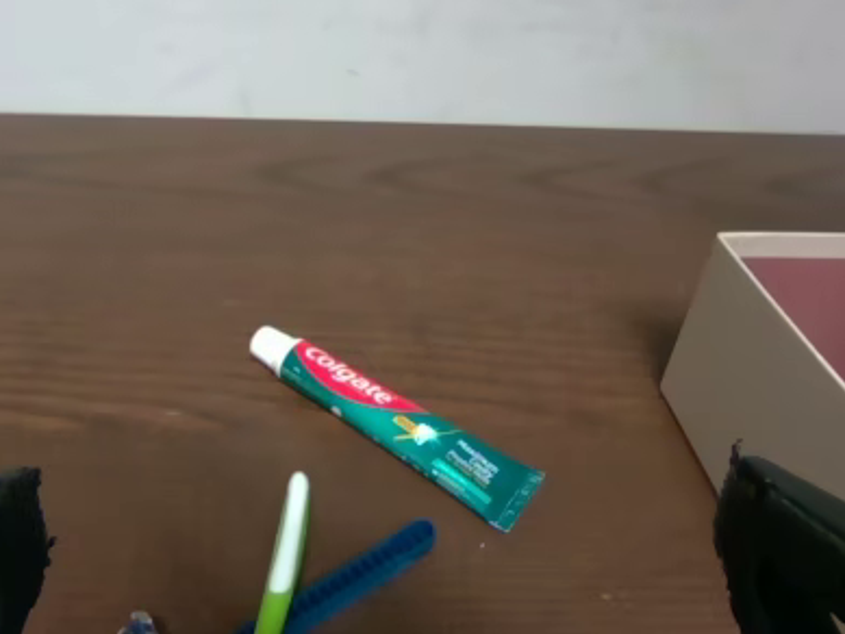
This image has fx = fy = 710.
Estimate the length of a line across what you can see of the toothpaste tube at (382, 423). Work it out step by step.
Actual span ≈ 14.2 cm
Edges: (251, 350), (524, 502)
Span in the image = √((524 - 251)² + (502 - 350)²) = 312 px
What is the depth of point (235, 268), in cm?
41.9
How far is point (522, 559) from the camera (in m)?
0.267
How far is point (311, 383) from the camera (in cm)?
32.0
